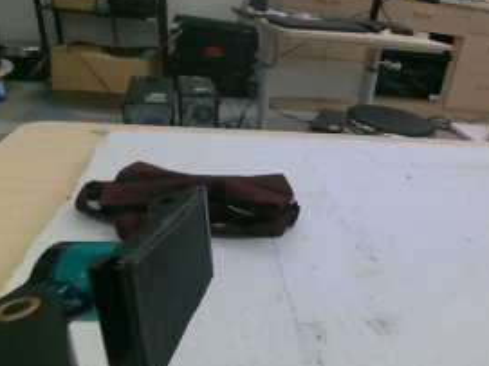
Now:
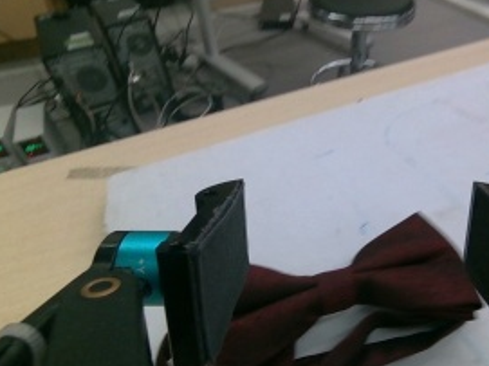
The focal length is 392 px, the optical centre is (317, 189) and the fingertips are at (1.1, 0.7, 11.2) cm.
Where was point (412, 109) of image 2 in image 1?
[337, 149]
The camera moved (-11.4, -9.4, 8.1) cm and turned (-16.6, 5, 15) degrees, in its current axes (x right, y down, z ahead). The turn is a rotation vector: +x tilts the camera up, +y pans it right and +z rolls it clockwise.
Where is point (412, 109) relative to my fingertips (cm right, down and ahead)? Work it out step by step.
In image 1: (337, 149)
Lens distortion: small
Without the rotation = (337, 149) rotated by (16.6, -5, -15) degrees = (276, 29)
Shift in x = 276 - 412 = -136 px
Pixels from centre = 276 - 317 = -41 px
Depth = (focal length · move right - pixels from centre · move ahead) / shift = (392 · (-11.4) - (-41) · 8.1) / (-136) = (-4468.8 - (-332.1)) / (-136) = -4136.7 / (-136) = 30.4 cm
Right of the camera = (x - centre x) · depth / focal length = (412 - 317) · 30.4 / 392 = 7.4 cm
Down from the camera = (y - centre y) · depth / focal length = (109 - 189) · 30.4 / 392 = -6.2 cm
Offset = (right, down, depth) - fingertips = (7.4, -6.2, 30.4) - (1.1, 0.7, 11.2) = (6.3, -6.9, 19.2) cm
Between the fingers? no
